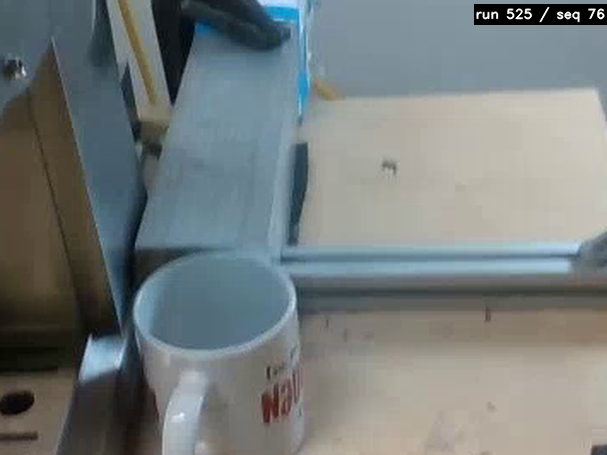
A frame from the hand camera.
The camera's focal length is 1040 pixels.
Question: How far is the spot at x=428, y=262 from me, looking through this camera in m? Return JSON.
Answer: {"result_m": 0.634}

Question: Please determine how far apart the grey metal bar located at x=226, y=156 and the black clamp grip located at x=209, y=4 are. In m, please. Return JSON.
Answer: {"result_m": 0.190}

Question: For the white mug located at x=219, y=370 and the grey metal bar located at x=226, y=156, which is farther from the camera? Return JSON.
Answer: {"result": "grey metal bar"}

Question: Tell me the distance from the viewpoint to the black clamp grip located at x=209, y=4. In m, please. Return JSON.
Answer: {"result_m": 0.805}

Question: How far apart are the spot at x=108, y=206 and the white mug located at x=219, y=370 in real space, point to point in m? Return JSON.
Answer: {"result_m": 0.120}

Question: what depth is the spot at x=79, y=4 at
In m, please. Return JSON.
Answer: {"result_m": 0.519}

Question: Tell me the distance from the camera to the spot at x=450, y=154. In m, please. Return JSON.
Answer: {"result_m": 0.787}

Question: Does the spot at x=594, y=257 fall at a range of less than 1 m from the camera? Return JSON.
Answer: {"result": true}

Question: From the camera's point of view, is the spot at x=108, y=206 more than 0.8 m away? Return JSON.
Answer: {"result": false}

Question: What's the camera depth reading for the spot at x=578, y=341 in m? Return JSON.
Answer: {"result_m": 0.611}

